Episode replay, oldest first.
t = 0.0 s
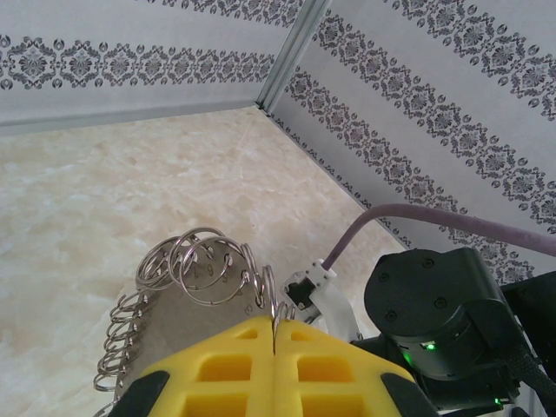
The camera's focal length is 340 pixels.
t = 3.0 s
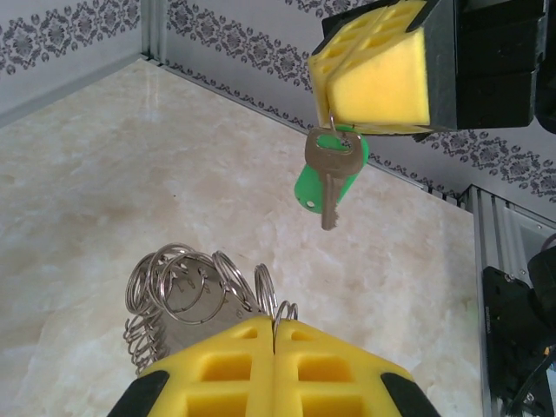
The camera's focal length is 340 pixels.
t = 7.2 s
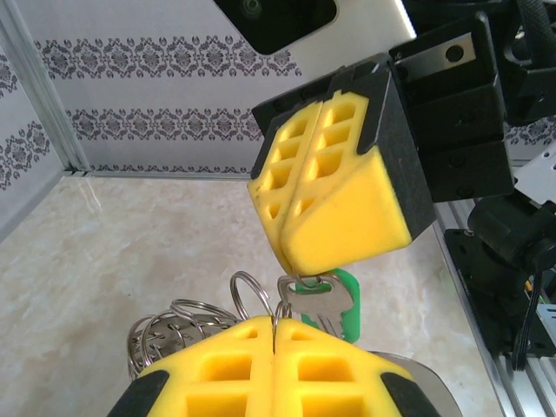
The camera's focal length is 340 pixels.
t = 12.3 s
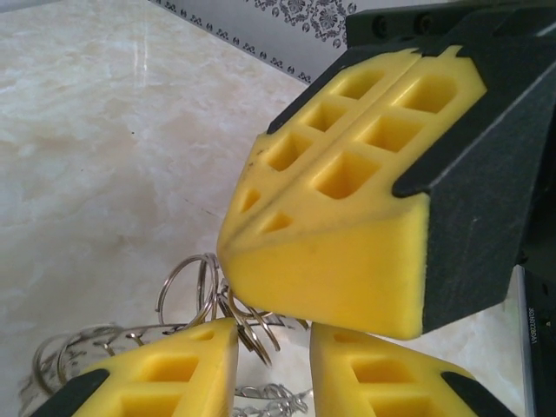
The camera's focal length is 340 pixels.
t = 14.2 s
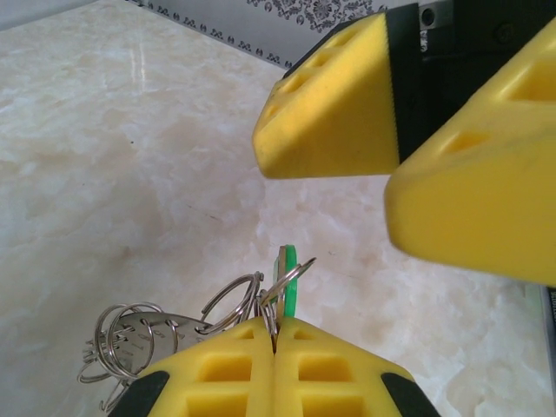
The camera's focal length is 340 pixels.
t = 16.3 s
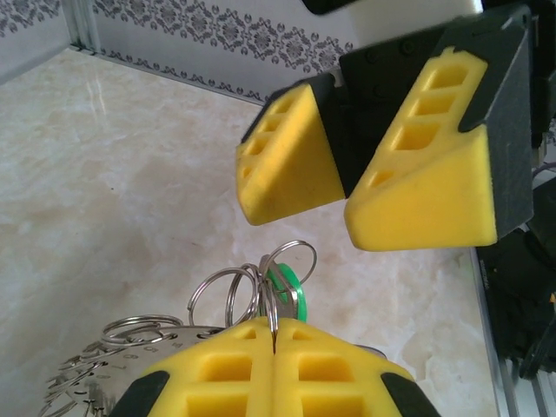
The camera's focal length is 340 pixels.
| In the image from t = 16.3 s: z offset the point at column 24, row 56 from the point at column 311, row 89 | 426 mm |
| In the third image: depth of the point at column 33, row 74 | 645 mm |
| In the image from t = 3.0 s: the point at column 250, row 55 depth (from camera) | 687 mm |
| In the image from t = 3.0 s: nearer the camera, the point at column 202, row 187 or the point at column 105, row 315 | the point at column 105, row 315 |
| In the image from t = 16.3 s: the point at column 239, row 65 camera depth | 644 mm |
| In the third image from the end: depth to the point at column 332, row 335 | 80 mm |
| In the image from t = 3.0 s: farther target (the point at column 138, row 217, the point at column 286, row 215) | the point at column 286, row 215 |
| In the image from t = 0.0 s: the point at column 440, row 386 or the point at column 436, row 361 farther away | the point at column 440, row 386 |
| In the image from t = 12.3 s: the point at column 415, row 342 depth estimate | 294 mm |
